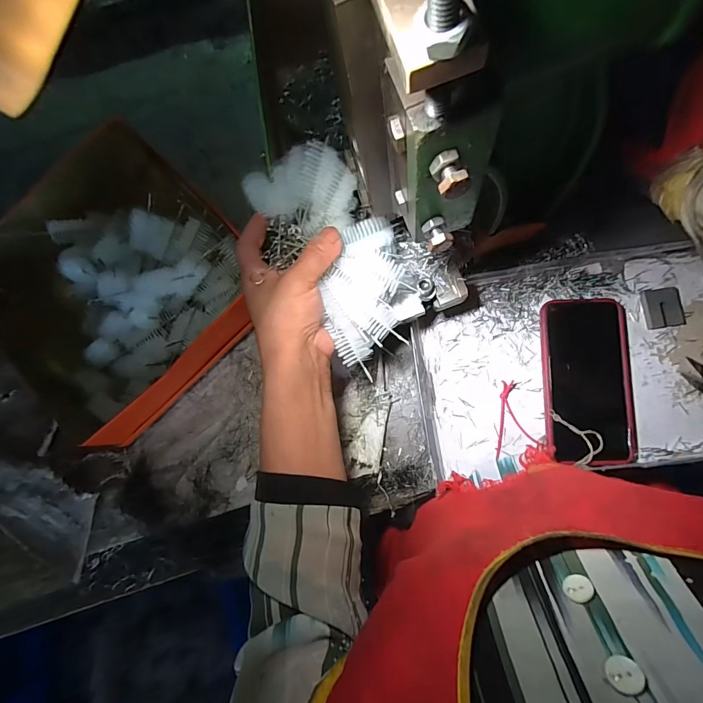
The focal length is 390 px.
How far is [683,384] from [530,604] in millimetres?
321

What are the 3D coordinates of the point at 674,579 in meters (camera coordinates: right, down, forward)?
(0.143, 0.101, 0.158)

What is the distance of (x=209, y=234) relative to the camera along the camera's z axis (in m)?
0.43

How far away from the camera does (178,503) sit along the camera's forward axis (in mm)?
424

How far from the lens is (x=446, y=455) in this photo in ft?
1.26

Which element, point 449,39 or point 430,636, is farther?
point 430,636

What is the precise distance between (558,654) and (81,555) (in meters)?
0.47

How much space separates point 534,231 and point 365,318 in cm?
19.8

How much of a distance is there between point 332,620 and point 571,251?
1.329 ft

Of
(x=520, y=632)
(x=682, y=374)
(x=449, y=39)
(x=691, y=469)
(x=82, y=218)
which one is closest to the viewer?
(x=449, y=39)

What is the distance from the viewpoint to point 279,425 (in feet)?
0.90

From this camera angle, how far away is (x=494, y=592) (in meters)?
0.18

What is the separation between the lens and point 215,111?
1.635ft

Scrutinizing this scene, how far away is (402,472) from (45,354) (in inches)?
16.40

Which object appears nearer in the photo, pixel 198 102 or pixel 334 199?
pixel 334 199

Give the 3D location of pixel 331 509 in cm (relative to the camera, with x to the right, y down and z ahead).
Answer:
(-1.3, 11.5, 27.3)

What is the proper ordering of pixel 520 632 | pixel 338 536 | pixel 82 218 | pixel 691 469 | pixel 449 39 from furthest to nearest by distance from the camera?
pixel 691 469, pixel 82 218, pixel 338 536, pixel 520 632, pixel 449 39

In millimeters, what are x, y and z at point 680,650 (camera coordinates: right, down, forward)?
(129, 117, 138)

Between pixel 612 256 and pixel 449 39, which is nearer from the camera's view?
pixel 449 39

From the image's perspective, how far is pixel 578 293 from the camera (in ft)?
1.29

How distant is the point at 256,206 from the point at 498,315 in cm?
25.6

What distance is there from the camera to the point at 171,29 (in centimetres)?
53.2

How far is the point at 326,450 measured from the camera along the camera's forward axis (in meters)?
0.29
